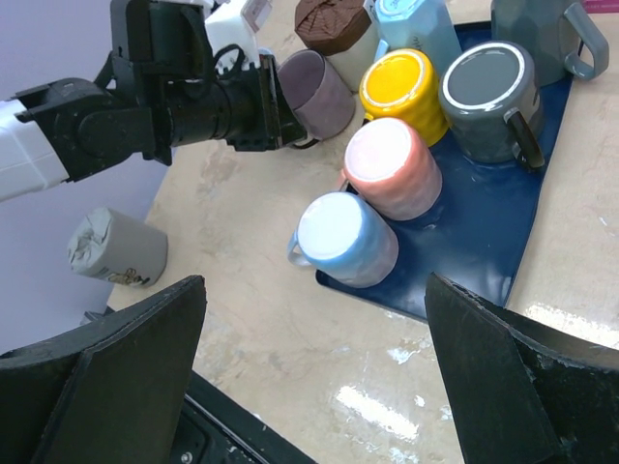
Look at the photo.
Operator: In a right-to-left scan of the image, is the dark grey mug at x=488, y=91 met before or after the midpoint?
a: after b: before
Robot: b
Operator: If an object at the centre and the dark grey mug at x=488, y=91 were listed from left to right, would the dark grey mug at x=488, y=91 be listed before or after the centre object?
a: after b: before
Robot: a
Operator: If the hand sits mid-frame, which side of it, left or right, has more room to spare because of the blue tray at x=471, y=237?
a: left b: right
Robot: a
